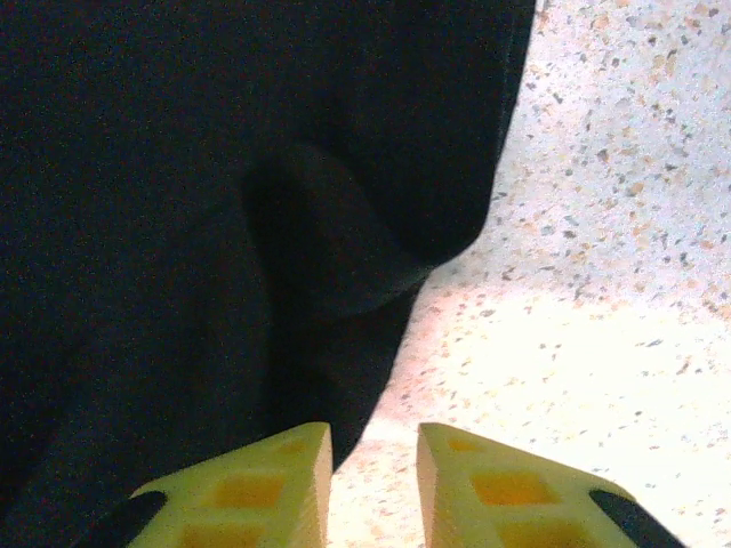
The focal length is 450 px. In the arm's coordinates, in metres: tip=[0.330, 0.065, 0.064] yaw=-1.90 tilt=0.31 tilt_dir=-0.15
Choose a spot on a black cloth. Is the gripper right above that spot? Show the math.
Black cloth: pixel (242, 179)
Going straight down, the gripper lands at: (381, 363)
Gap right in the picture ≈ -0.042 m
Gap up in the picture ≈ 0.058 m
Picture right, in the arm's axes = (cos(yaw), sin(yaw)) = (cos(-1.90), sin(-1.90)) = (-0.323, -0.946)
Picture up, in the arm's axes = (-sin(yaw), cos(yaw)) = (0.946, -0.323)
Move = gap right × picture right + gap up × picture up = -0.042 × (-0.323, -0.946) + 0.058 × (0.946, -0.323) = (0.068, 0.021) m
New position = tip + move = (0.330, 0.065) + (0.068, 0.021) = (0.398, 0.086) m
Length of the move = √(0.068² + 0.021²) = 0.071 m
Lined up (within 0.02 m)? 0.071 ≥ 0.02, so no
